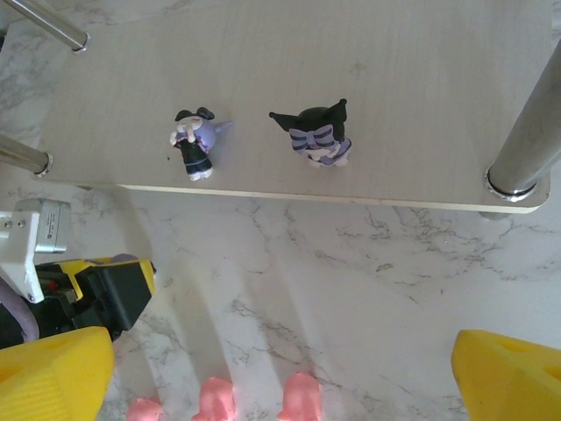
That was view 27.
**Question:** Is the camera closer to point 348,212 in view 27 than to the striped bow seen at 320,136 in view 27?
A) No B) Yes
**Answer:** A)

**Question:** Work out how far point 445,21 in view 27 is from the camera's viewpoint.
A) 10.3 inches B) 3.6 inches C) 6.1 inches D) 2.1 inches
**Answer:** A)

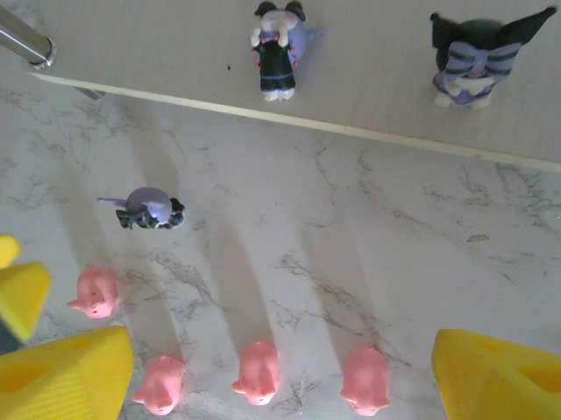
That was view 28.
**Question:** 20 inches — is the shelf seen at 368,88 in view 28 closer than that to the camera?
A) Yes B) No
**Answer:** A)

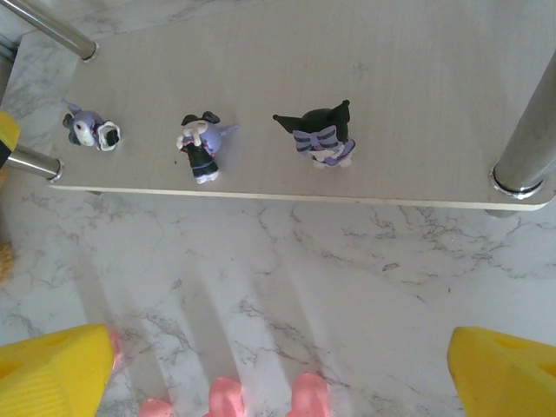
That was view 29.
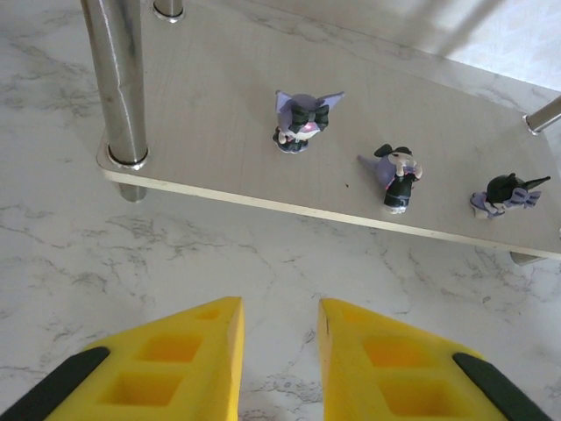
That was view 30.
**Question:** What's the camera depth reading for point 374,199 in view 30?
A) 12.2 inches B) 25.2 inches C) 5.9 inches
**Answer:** A)

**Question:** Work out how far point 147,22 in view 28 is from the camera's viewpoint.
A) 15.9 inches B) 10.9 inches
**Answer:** B)

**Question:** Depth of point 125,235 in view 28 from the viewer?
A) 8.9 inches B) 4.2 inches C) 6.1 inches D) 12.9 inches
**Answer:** D)

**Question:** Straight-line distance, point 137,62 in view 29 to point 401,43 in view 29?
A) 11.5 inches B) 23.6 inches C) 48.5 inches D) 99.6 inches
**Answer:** A)

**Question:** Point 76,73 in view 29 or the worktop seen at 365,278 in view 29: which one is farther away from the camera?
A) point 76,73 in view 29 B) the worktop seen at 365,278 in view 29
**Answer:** A)

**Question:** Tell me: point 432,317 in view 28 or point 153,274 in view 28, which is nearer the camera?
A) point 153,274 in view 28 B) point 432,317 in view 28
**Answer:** B)

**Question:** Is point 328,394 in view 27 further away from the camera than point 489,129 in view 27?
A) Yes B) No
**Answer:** A)

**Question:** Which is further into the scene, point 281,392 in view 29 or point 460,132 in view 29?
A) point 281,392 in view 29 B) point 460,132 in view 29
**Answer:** A)

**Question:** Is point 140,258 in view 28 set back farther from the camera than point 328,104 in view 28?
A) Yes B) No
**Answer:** A)

